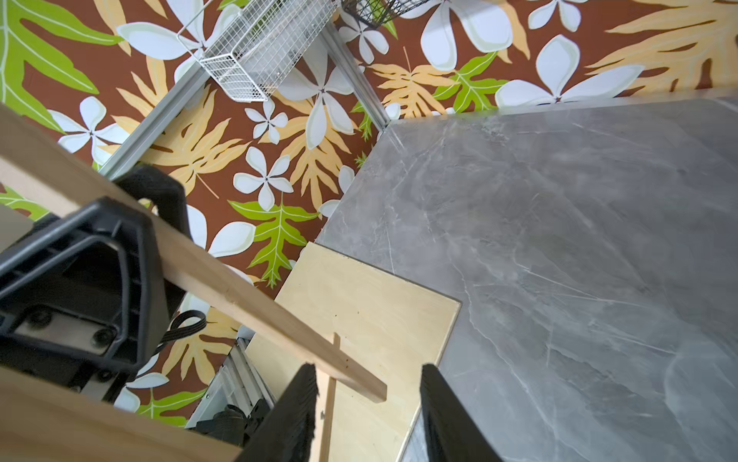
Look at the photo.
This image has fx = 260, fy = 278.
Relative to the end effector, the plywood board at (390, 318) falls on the right.
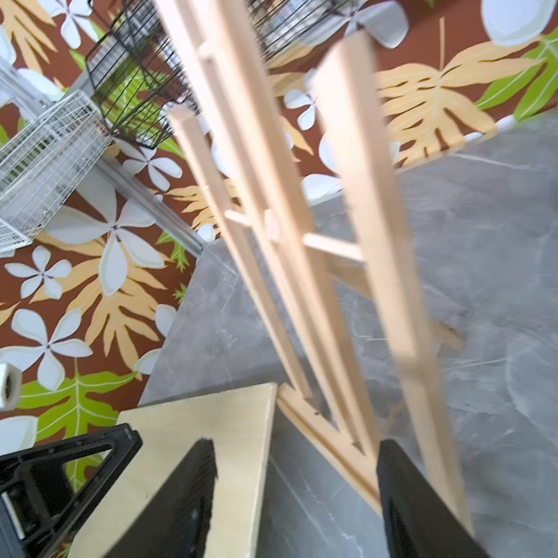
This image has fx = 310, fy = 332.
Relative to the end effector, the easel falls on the left.
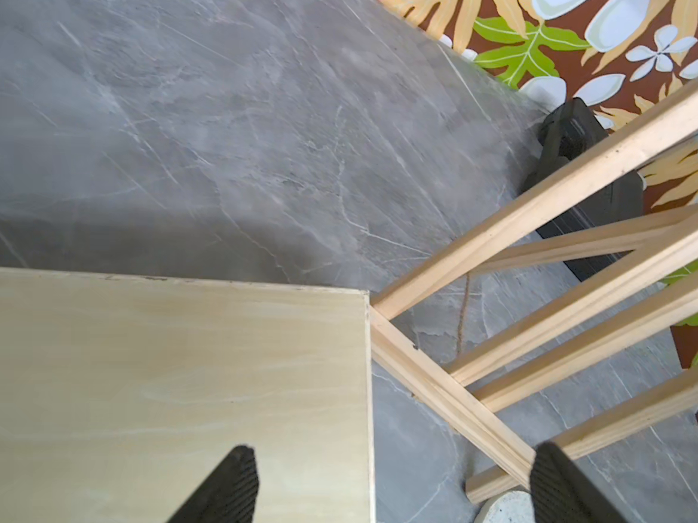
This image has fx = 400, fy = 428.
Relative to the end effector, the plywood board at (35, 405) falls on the left.
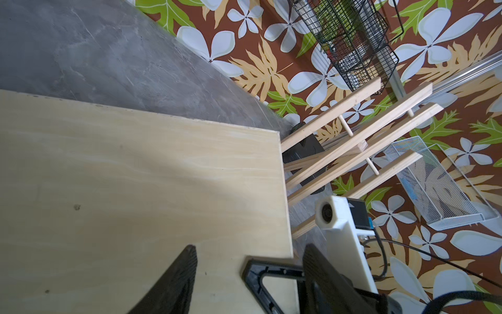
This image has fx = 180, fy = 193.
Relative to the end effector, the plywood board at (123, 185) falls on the left.
